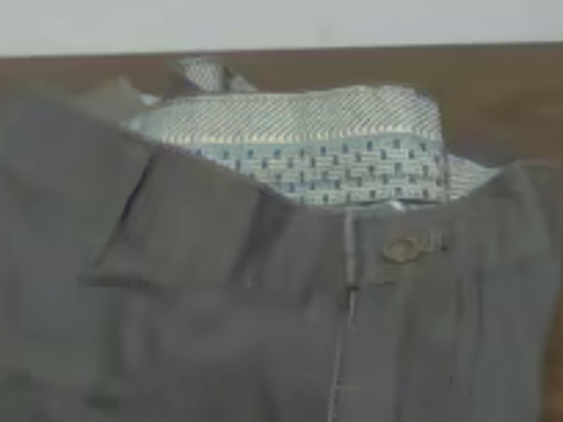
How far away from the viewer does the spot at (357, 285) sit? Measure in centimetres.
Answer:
~29.4 centimetres.
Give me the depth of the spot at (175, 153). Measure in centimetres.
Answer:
~35.4 centimetres.
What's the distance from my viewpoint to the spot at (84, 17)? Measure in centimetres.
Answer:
~64.4 centimetres.
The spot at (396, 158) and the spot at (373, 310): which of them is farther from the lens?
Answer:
The spot at (396, 158).
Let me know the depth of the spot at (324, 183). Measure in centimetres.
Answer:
~34.0 centimetres.
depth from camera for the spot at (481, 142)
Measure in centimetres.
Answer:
~49.6 centimetres.
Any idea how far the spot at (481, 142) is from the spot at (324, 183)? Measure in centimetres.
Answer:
~18.6 centimetres.
